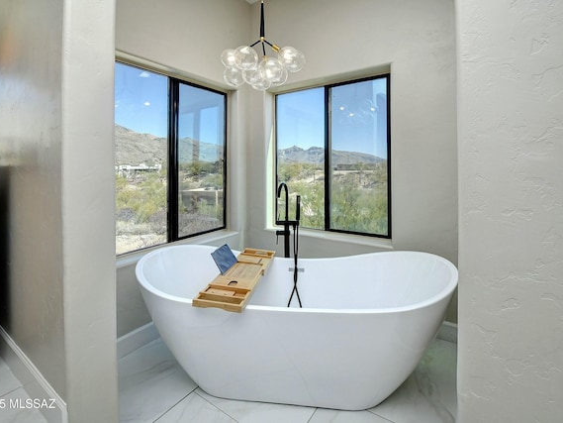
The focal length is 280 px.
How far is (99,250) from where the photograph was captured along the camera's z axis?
1.17 m

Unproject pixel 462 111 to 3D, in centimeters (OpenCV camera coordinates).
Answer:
(54, -30, 83)

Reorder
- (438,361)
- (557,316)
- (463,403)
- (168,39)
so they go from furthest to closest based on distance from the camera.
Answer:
(168,39) → (438,361) → (463,403) → (557,316)

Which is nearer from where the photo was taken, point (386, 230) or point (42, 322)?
point (42, 322)

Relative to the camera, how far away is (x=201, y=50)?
8.36 ft

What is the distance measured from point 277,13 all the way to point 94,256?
9.36 feet

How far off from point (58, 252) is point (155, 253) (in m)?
0.95

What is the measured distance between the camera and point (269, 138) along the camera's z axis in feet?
10.1

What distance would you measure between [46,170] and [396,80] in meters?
2.36

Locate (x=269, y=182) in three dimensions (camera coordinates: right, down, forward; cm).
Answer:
(-13, -32, 312)

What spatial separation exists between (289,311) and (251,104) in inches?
95.2

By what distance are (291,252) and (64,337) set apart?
2.06 meters

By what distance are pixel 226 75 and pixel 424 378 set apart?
2.37 meters

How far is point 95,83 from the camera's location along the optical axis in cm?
113

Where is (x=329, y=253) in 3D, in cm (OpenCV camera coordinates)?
(46, 39, 267)

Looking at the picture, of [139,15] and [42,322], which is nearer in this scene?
[42,322]

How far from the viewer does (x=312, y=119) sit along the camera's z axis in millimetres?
2915

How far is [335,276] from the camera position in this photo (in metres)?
2.16

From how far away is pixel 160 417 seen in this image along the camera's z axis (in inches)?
57.8

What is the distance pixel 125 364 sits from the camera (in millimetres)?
1939

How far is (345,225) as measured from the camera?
2.75 metres

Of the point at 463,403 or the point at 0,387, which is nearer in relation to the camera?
the point at 463,403

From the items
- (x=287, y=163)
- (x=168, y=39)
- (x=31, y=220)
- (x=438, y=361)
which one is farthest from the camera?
(x=287, y=163)
